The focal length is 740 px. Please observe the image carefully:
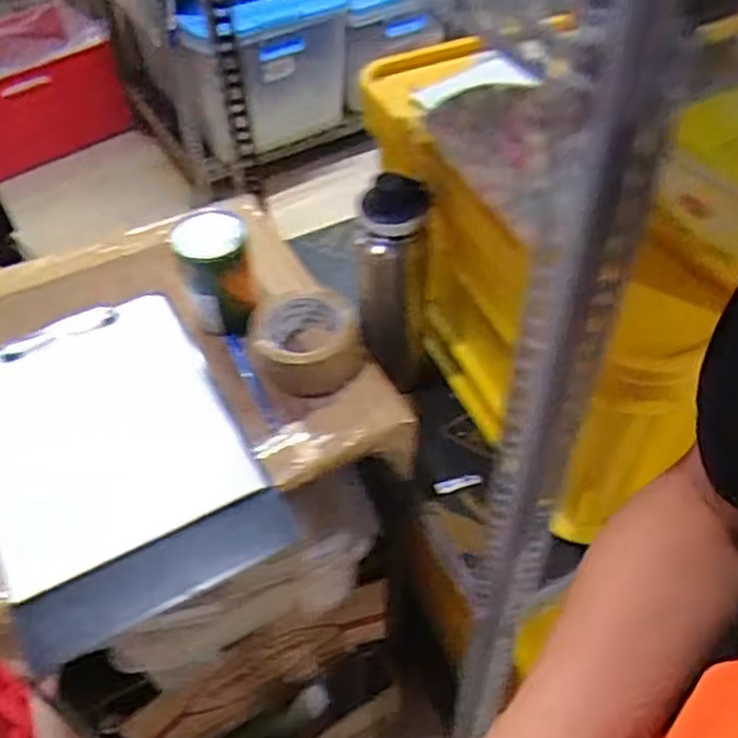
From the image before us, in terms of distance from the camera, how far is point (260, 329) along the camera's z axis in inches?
29.97

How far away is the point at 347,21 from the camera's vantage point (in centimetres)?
221.8

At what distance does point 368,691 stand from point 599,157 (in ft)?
3.354

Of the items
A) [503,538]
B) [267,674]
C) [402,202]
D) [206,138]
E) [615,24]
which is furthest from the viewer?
[206,138]

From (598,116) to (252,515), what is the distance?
44.5cm

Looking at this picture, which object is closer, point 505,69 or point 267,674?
point 505,69

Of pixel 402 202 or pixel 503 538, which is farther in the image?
pixel 402 202

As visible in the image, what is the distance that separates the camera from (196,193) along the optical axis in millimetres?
2634

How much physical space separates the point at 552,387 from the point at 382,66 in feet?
1.797

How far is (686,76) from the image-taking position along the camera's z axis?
0.307 meters

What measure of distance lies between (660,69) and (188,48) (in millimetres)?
2085

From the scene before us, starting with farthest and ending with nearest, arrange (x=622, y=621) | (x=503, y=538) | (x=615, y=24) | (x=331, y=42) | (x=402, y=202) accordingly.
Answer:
(x=331, y=42), (x=402, y=202), (x=503, y=538), (x=622, y=621), (x=615, y=24)

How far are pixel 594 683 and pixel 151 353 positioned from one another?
24.19 inches

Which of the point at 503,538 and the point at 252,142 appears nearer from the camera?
the point at 503,538

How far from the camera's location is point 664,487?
1.383 feet

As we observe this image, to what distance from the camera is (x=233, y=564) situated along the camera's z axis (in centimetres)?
60.8

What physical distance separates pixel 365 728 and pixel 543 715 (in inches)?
35.54

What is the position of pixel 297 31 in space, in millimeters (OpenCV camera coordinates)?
(-206, -967, 2121)

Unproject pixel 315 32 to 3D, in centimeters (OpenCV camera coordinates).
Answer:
(-15.8, -99.2, 218.3)

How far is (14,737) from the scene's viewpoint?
1280mm

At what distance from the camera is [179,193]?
2.653 metres

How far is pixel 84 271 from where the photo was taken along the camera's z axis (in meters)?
0.867

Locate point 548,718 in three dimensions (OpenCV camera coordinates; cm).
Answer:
(9.5, 18.4, 38.8)
